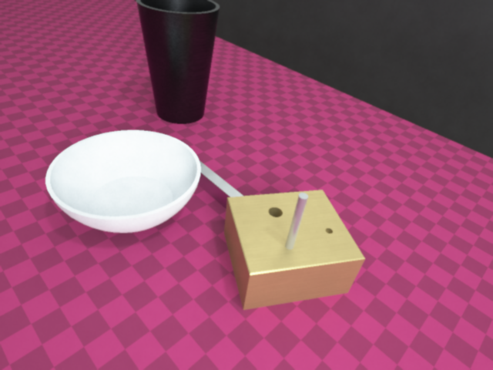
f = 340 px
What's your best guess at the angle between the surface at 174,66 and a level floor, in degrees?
84 degrees
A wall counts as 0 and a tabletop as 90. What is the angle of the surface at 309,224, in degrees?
90 degrees
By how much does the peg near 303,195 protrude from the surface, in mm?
37 millimeters
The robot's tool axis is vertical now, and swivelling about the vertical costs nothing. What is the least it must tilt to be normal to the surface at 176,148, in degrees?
75 degrees
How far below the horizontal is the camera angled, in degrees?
39 degrees
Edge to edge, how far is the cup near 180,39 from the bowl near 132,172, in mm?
75 millimeters
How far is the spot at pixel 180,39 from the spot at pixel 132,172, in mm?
117 millimeters
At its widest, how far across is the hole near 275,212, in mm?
9 millimeters
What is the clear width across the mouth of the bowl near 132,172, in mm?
88 millimeters
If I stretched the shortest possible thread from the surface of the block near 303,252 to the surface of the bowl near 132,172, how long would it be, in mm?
21 millimeters
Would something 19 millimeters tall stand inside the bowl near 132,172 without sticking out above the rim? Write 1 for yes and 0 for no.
1
